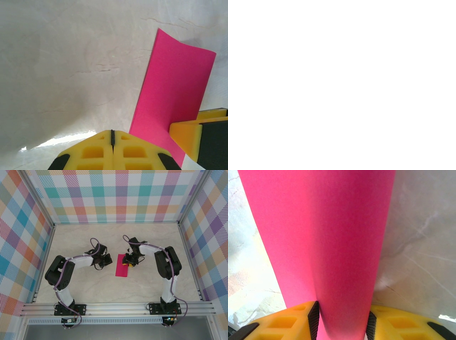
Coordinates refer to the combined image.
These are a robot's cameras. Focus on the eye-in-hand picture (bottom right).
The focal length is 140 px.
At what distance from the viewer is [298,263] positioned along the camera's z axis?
8.1 cm

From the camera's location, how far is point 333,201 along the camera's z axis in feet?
0.15

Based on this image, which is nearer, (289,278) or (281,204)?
(281,204)

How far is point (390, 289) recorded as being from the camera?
0.206 ft

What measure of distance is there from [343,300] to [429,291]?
37 mm

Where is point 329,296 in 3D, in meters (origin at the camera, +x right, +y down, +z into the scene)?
(-0.006, 0.021, 0.072)

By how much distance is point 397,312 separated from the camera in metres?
0.07

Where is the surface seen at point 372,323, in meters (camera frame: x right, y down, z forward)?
(0.017, 0.038, 0.077)

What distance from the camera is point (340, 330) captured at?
0.08 m

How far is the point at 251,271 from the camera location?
0.12 metres

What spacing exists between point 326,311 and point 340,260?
38 mm

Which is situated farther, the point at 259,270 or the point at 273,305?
the point at 273,305

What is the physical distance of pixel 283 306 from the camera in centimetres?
13.5

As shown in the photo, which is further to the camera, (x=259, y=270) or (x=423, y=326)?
(x=259, y=270)

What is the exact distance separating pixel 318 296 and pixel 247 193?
6.7cm

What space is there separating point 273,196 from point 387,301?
0.242ft

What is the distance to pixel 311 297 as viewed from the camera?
3.74 inches

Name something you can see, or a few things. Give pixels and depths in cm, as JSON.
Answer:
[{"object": "paper", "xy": [324, 234], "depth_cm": 5.5}]
